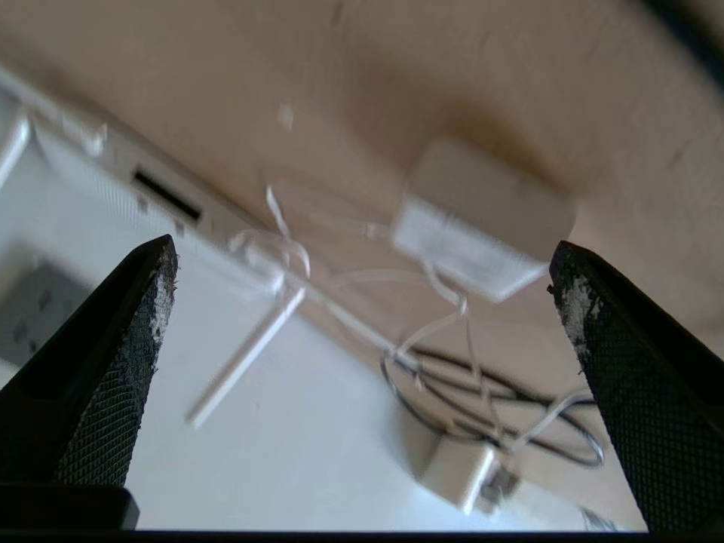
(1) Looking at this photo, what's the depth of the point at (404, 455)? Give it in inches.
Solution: about 26.0 in
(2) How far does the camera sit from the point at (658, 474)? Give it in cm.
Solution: about 8.4 cm
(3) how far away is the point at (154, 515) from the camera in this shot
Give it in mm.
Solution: about 473 mm
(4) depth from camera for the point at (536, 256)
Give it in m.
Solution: about 0.158 m
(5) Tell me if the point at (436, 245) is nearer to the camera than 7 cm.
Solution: no
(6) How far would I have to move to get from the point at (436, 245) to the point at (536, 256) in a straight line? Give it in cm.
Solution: about 3.4 cm
